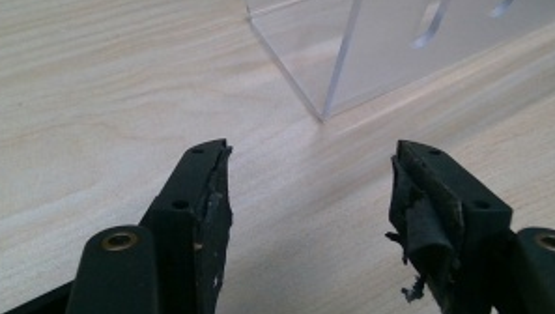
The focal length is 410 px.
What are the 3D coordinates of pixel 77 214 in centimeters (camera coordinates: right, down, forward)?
(-6.9, 2.0, 14.0)

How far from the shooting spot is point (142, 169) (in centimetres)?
15.0

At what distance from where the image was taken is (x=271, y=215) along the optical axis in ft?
0.47

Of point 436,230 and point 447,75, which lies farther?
point 447,75

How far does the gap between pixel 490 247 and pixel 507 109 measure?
0.414ft

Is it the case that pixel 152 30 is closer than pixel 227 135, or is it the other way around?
pixel 227 135

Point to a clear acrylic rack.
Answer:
(406, 25)

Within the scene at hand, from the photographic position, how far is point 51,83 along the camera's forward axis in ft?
0.54

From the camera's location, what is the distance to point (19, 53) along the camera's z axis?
17.2 cm

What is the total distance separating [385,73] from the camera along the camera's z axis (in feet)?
0.51

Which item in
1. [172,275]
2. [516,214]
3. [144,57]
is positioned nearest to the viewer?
[172,275]

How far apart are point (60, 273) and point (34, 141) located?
5.4 cm

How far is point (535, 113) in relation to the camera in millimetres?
176

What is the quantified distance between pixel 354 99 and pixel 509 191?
2.75 inches

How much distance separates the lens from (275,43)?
0.18 m

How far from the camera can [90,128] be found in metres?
0.16

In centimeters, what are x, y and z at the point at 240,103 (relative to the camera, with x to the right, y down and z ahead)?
(-1.5, -2.2, 16.8)

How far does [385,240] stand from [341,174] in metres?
0.03
